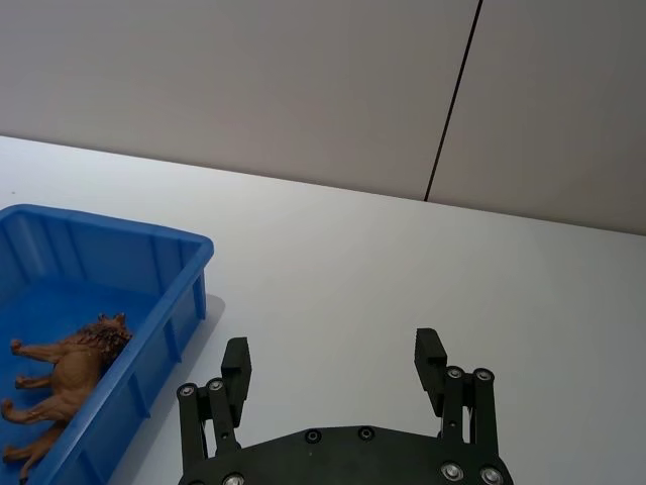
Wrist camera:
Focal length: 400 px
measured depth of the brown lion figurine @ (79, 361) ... 26.3 cm
